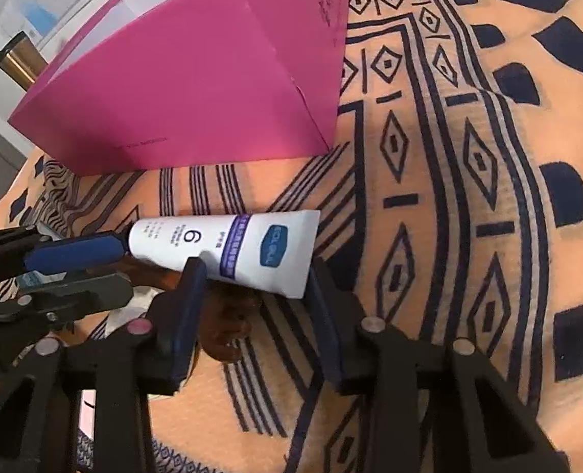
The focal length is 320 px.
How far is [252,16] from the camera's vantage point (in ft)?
0.29

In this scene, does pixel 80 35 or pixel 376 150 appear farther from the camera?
pixel 80 35

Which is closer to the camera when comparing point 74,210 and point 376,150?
point 376,150

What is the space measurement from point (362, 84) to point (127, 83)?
0.14m

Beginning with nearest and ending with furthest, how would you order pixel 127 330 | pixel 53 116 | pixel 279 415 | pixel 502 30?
pixel 127 330 < pixel 279 415 < pixel 502 30 < pixel 53 116

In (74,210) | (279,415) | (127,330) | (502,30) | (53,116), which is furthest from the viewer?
(74,210)

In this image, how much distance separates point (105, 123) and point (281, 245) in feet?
0.49

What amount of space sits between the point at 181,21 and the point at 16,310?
5.18 inches

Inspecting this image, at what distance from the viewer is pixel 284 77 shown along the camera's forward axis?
11.5cm

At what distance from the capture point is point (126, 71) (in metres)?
0.12

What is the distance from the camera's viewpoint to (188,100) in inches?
5.43

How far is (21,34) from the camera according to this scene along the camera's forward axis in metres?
0.31

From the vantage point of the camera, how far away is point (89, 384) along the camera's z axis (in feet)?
0.21

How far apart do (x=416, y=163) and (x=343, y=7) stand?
160mm

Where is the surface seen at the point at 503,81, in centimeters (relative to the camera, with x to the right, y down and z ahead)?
(11.7, -7.5, 12.5)

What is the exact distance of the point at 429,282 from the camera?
0.364 feet

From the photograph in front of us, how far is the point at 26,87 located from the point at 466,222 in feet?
2.18

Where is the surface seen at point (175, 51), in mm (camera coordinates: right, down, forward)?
(-48, -77, 108)

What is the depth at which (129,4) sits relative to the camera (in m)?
0.29

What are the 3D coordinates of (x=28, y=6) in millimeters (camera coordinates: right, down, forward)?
(-535, -457, 337)

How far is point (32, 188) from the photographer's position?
1.120 feet

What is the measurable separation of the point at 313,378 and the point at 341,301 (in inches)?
1.50

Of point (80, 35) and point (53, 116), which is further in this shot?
point (80, 35)
